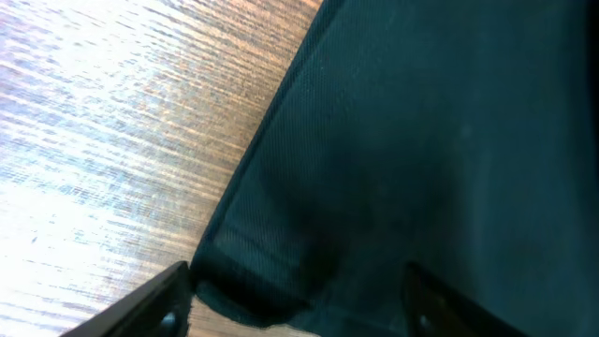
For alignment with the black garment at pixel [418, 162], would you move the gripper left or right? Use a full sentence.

To line up with the black garment, the gripper must shift right.

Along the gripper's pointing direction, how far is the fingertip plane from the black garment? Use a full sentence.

In the gripper's forward direction, the gap from the tips to the black garment measures 31 mm.

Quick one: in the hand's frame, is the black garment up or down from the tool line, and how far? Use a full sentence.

From the hand camera's perspective, the black garment is offset from the gripper centerline by 25 mm up.

